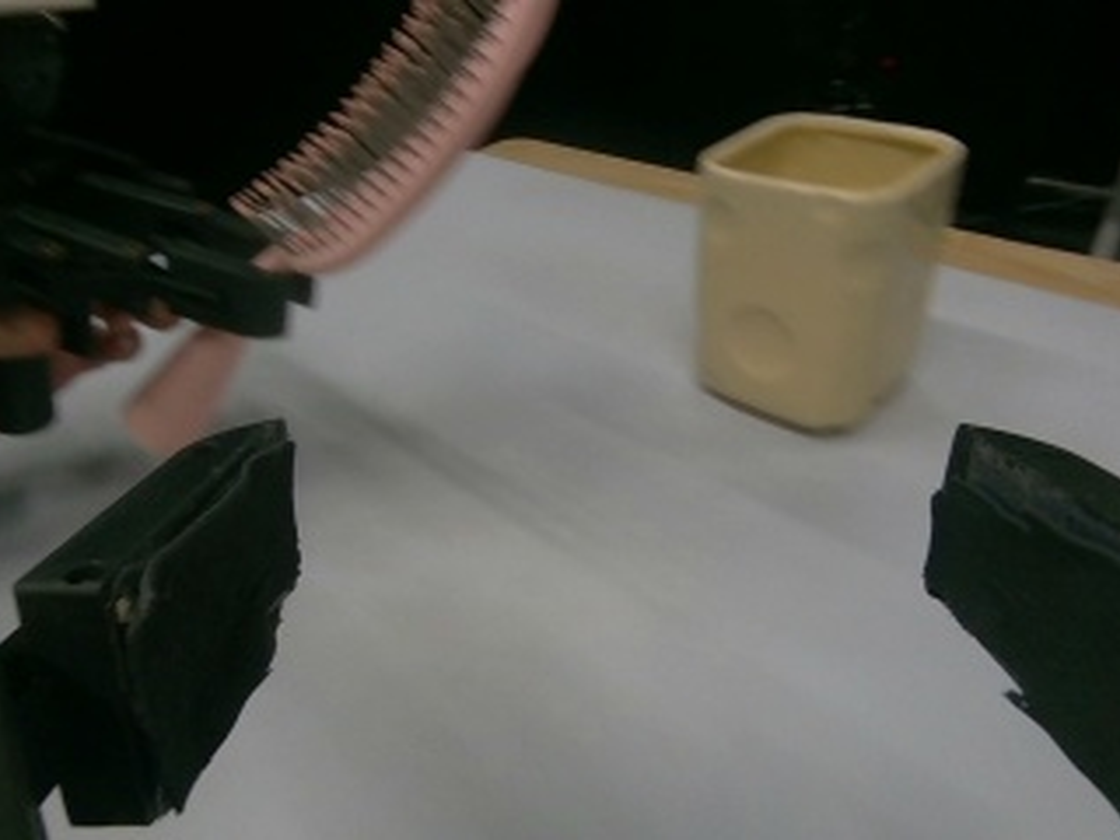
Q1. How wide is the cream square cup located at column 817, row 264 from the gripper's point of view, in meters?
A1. about 0.098 meters

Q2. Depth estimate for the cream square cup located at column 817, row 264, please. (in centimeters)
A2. about 28.0 centimeters

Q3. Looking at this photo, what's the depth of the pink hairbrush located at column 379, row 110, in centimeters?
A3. about 23.7 centimeters

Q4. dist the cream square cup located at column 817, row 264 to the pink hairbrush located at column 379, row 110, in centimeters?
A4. about 16.3 centimeters

